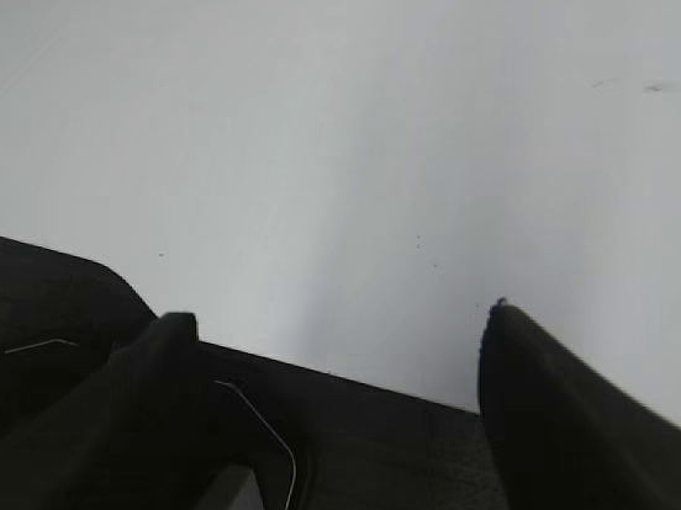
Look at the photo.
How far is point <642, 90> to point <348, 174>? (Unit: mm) 150 mm.
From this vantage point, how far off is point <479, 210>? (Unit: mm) 292 mm.
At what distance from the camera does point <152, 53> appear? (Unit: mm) 309 mm.
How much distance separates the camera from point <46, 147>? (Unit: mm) 306 mm.
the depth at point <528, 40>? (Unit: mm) 301 mm.
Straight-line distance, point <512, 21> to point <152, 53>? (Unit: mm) 184 mm.
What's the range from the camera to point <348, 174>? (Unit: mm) 297 mm.
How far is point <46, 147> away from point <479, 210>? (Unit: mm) 218 mm.
